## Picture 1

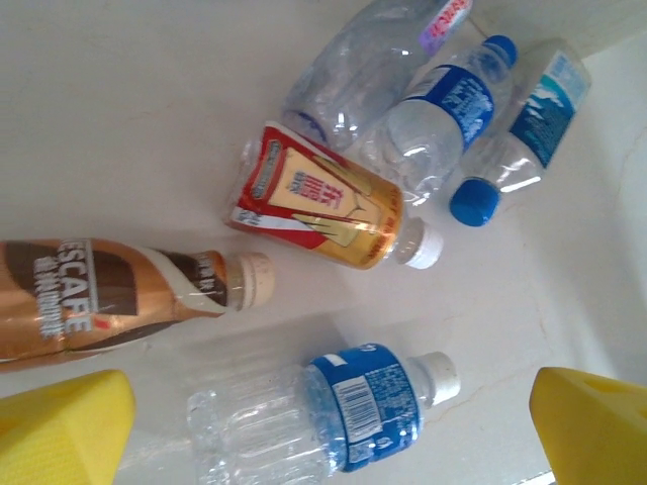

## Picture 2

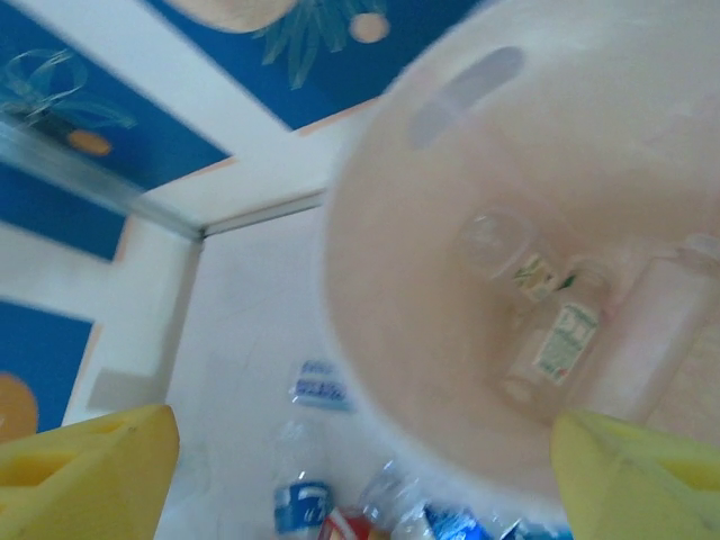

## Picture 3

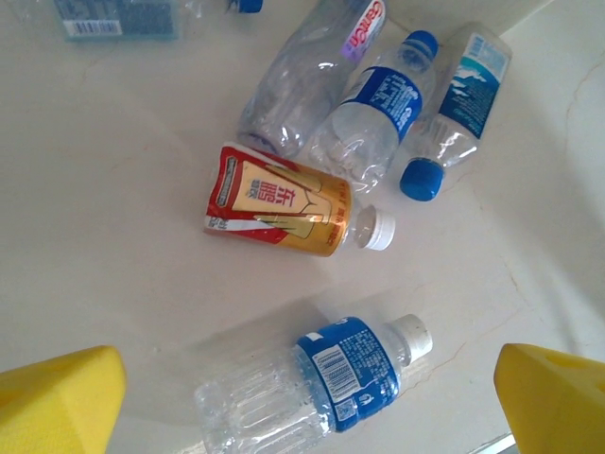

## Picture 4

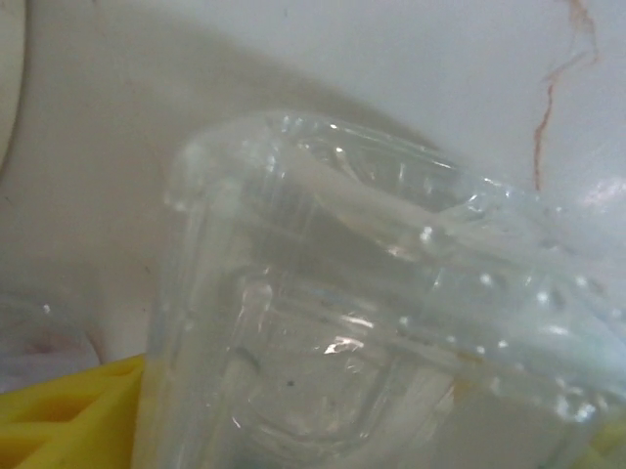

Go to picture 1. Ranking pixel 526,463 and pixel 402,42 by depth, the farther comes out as pixel 526,463.
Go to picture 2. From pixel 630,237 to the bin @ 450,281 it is 0.186 meters.
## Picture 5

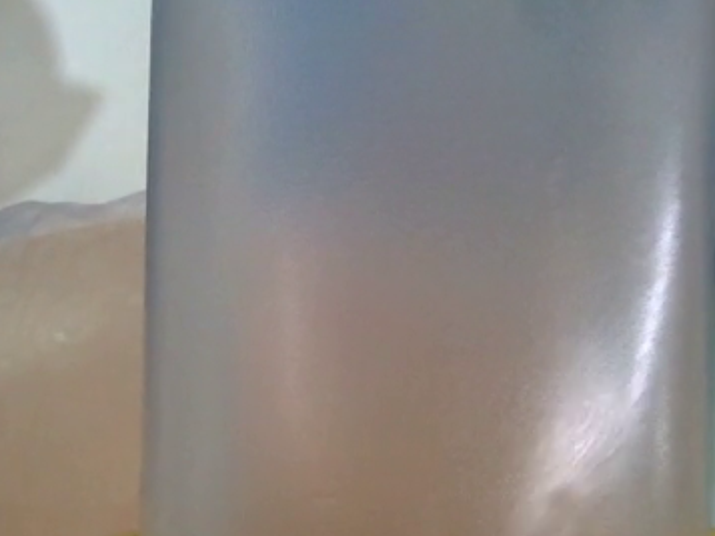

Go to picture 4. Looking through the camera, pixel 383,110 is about 0.078 meters away.
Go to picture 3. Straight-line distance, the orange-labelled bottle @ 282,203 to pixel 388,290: 0.130 meters.
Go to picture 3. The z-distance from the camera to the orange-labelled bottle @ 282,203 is 0.230 meters.
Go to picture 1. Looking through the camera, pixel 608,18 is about 0.277 meters away.
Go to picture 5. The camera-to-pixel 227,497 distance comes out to 0.069 meters.
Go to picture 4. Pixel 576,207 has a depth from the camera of 0.080 meters.
